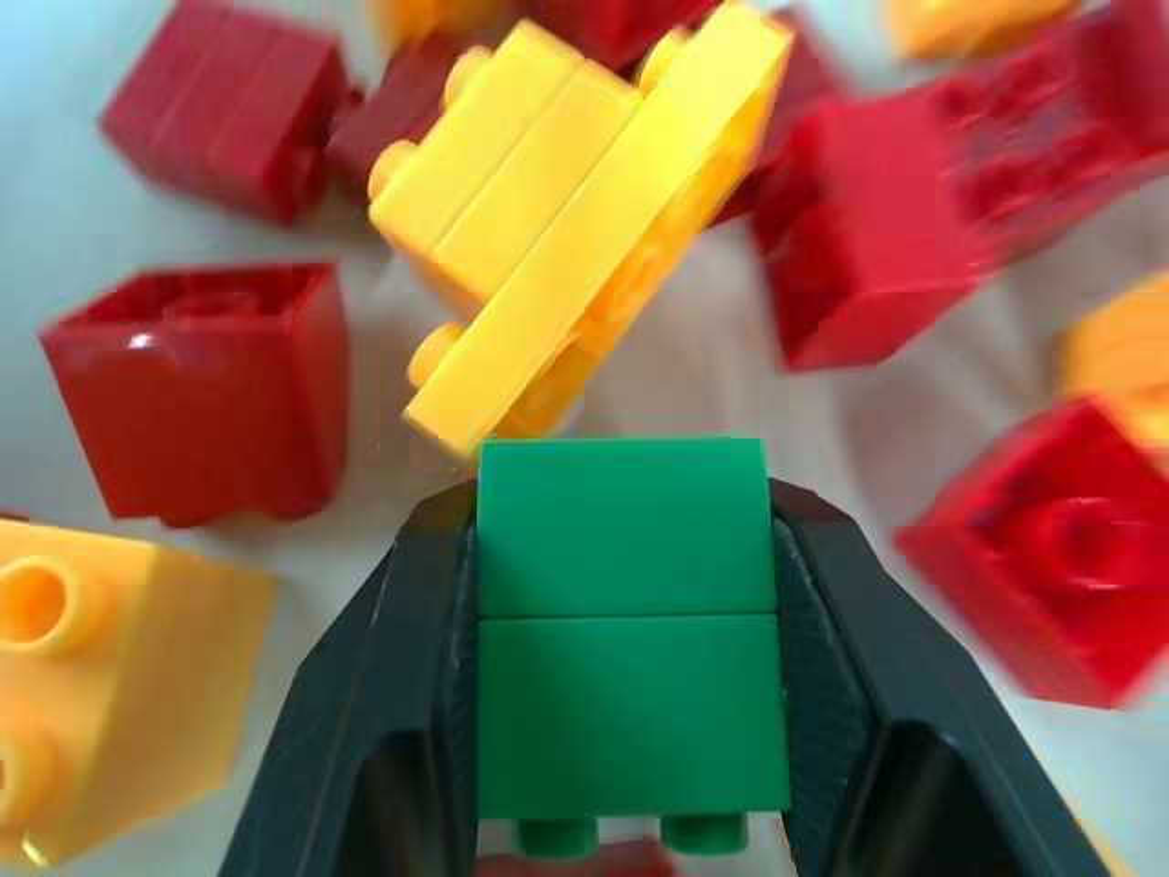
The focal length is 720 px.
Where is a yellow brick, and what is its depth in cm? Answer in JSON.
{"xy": [132, 640], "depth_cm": 8.2}
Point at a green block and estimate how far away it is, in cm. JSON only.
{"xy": [607, 528], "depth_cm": 8.0}
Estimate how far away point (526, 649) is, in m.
0.078
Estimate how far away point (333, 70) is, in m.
0.119
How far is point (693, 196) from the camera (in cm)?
10.0
